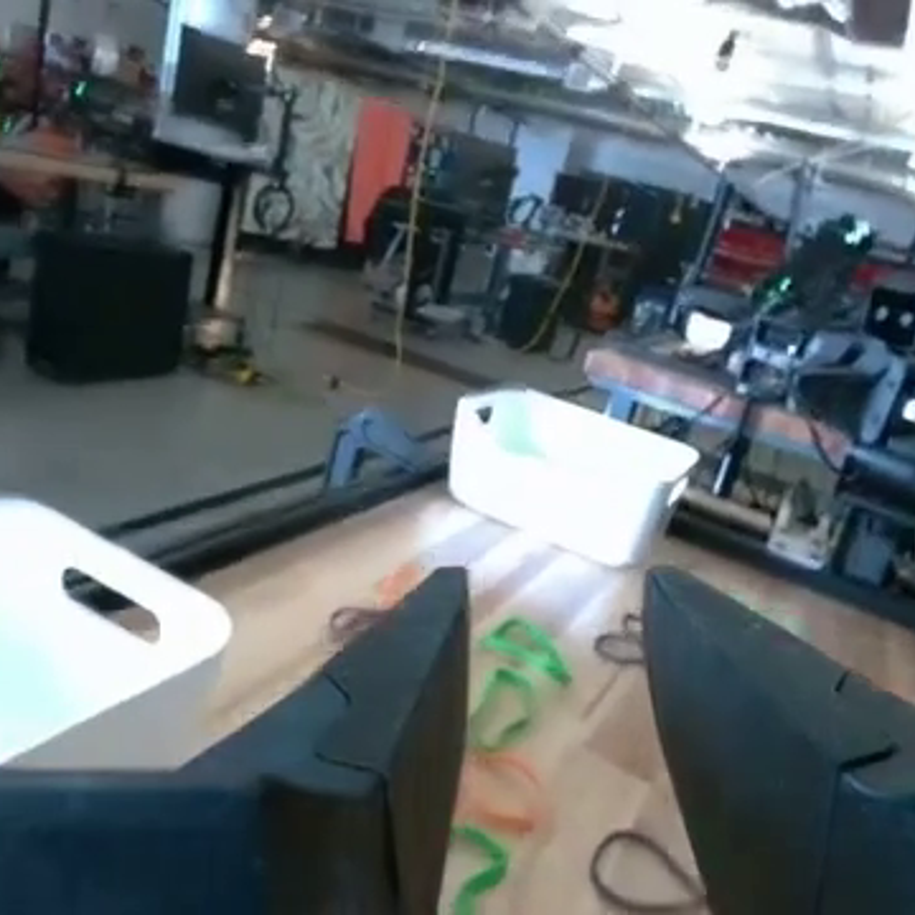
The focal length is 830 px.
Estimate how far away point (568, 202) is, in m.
4.647
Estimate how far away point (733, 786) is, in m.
0.077
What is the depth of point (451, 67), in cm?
461.7
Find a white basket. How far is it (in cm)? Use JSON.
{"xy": [555, 494], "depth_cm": 66.5}
